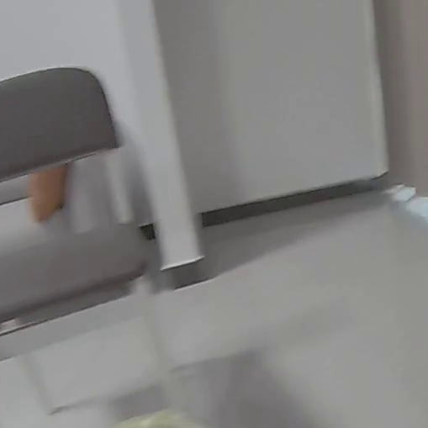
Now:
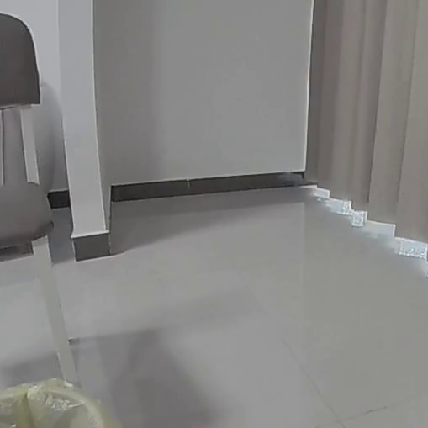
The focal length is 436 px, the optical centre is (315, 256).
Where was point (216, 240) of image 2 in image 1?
[305, 255]
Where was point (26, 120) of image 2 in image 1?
[110, 163]
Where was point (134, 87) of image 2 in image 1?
[207, 116]
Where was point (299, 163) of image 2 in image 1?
[379, 166]
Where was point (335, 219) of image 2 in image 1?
[419, 222]
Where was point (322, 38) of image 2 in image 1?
[383, 40]
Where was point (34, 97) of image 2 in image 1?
[115, 142]
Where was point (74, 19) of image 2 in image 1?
[140, 61]
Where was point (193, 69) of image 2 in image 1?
[262, 90]
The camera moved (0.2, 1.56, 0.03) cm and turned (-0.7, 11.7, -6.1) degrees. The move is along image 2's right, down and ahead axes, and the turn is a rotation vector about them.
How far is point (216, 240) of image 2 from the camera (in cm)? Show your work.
Same point in image 1: (305, 255)
Lens distortion: small
With the camera's turn undone = (305, 255) rotated by (0.7, -11.7, 6.1) degrees = (215, 244)
Shift in y = 244 - 240 = 4 px, too small to triangulate
Depth by eye: about 174.5 cm
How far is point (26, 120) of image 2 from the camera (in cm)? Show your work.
Same point in image 1: (110, 163)
Lens distortion: too large to triangulate
Depth by eye: about 82.2 cm
